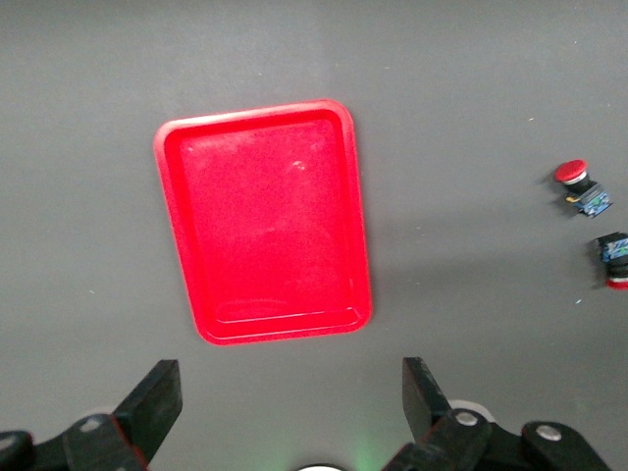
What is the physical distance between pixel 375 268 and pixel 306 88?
10.74 inches

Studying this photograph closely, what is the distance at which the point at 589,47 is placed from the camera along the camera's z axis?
1.600 feet

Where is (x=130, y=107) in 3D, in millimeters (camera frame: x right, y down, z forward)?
(-255, -180, 515)

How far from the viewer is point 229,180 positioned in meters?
0.539

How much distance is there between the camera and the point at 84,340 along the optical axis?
24.15 inches

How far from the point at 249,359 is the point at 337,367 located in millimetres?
143

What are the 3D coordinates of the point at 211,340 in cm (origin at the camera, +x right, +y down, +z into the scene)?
(-16.3, 15.5, 58.6)

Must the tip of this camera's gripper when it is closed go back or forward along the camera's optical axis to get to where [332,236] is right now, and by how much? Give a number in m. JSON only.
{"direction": "forward", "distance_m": 0.395}

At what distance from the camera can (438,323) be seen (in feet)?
1.954

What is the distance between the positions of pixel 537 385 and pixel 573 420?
98 mm

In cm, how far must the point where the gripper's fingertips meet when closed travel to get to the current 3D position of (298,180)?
40.1

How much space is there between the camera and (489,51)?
0.490 metres

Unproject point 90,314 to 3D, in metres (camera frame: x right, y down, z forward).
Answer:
(-0.360, 0.119, 0.600)

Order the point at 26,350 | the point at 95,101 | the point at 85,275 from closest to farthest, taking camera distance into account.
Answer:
the point at 95,101 < the point at 85,275 < the point at 26,350

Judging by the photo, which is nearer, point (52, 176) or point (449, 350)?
point (52, 176)

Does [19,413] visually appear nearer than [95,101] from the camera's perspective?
No

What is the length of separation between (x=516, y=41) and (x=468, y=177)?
0.590 feet

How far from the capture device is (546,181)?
1.755 ft

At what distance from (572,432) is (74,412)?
2.555 ft

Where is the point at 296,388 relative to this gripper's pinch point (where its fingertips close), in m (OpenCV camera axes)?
(-0.023, 0.185, 0.467)

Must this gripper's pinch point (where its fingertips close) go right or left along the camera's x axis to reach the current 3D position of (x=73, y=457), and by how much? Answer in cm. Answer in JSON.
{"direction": "left", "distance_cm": 4.9}

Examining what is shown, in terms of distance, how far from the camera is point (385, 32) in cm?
48.6

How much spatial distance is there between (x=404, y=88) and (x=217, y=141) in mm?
264

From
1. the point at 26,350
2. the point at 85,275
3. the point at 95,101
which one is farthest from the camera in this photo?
the point at 26,350

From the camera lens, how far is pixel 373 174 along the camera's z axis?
1.754 feet

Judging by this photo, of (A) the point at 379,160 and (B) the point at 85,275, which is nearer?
(A) the point at 379,160

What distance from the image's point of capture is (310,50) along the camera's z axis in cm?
49.3
